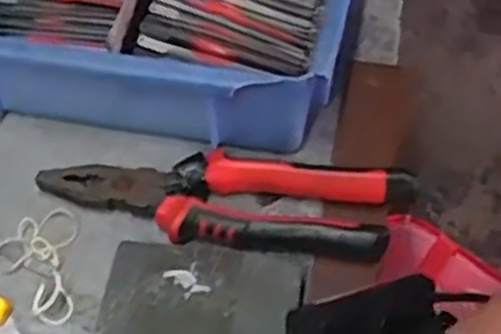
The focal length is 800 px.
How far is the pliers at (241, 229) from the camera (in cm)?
48.6
